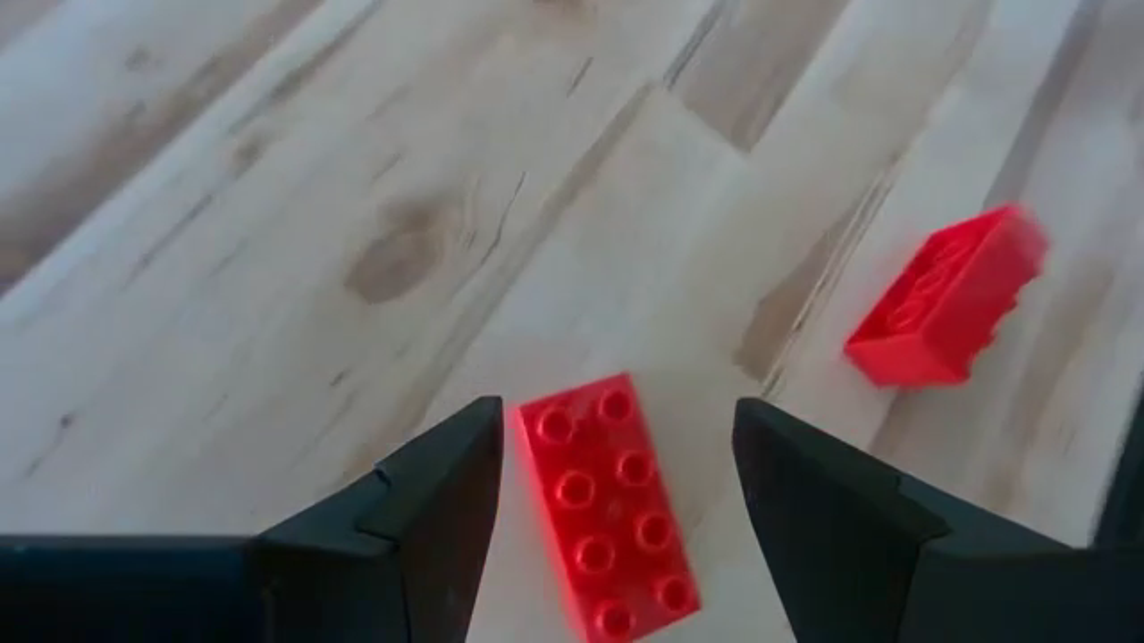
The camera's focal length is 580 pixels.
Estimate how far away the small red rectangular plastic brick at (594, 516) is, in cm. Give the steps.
True span ≈ 3.1 cm
Edges: (548, 530), (668, 495)
Apparent span = √((668 - 548)² + (530 - 495)²) = 125 px
Depth = focal length · true span / apparent span = 580 · 3.1 / 125 = 14.4 cm
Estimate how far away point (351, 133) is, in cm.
16.4
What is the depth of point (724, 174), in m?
0.193
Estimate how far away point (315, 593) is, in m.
0.040
